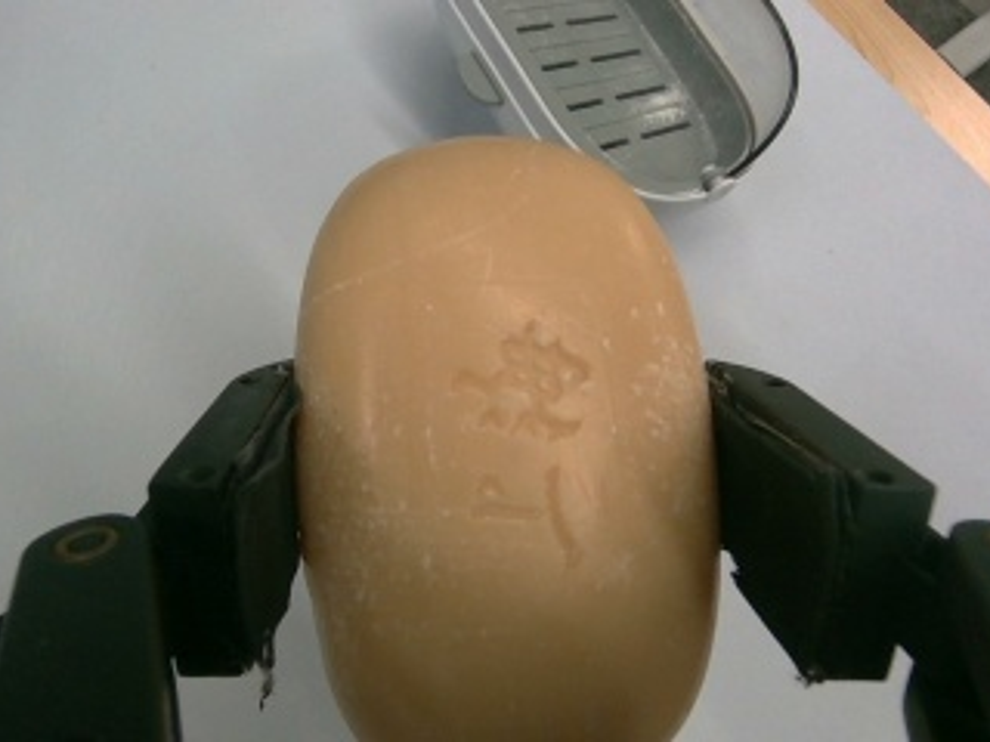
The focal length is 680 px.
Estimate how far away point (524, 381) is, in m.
0.079
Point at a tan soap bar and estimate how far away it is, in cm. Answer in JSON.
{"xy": [508, 499], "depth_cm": 7.6}
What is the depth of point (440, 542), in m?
0.076
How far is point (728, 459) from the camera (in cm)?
8.7
